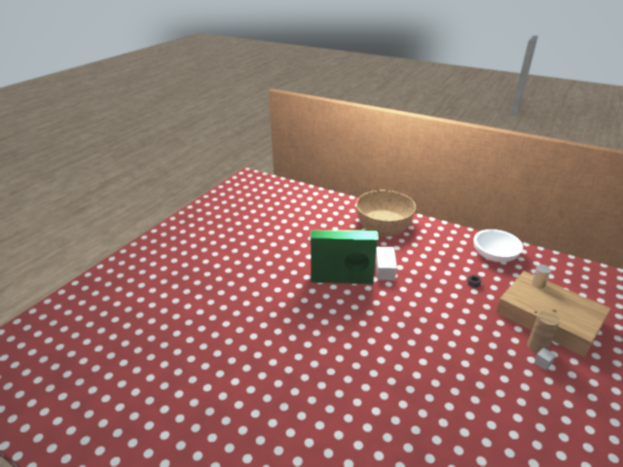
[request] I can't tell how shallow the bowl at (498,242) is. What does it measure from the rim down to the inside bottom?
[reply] 1.3 inches
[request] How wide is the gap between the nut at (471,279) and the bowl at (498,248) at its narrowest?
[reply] 2.6 inches
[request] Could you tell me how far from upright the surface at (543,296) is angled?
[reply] 90°
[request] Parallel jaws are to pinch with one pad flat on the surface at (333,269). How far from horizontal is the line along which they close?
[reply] 0°
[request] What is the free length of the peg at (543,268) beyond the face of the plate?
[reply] 1.6 inches
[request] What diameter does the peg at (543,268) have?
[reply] 1.0 inches
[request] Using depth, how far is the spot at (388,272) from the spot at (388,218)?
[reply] 9.4 inches
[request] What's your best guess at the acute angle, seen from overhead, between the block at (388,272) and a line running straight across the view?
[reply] 87°
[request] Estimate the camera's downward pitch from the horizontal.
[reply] 35°
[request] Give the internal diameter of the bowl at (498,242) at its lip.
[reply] 3.8 inches
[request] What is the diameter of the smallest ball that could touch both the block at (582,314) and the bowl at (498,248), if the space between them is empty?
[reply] 2.2 inches
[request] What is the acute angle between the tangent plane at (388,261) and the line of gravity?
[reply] 90°
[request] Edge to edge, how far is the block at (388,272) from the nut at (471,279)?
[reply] 6.0 inches
